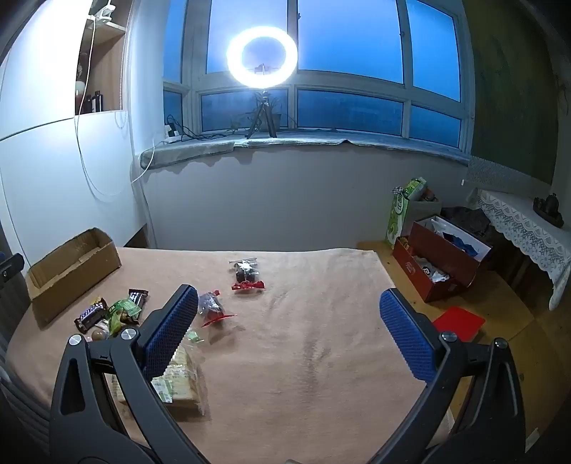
Find the distance between the cracker pack @ (182, 378) and the camera. Answer in a sentence.
That's 17.6 centimetres.
Could you check which is nearer to the camera, the spot at (448, 271) or the spot at (359, 335)? Tell me briefly.
The spot at (359, 335), it seems.
does the spot at (227, 280) exceed 20 centimetres in distance from the camera
True or false?
true
For this image, determine the depth of the spot at (437, 167). Answer in a sentence.
The spot at (437, 167) sits about 80.0 centimetres away.
Which lies at a shorter distance from the camera: the spot at (206, 390) or the spot at (125, 297)? Answer in a sentence.
I'd say the spot at (206, 390).
In this picture, how far from the camera is the spot at (273, 357)? Tell me briefly.
Looks like 24.7 centimetres.
Straight-line distance, the cracker pack @ (182, 378) to the spot at (125, 297)? Answer in a sentence.
That's roughly 23.5 centimetres.
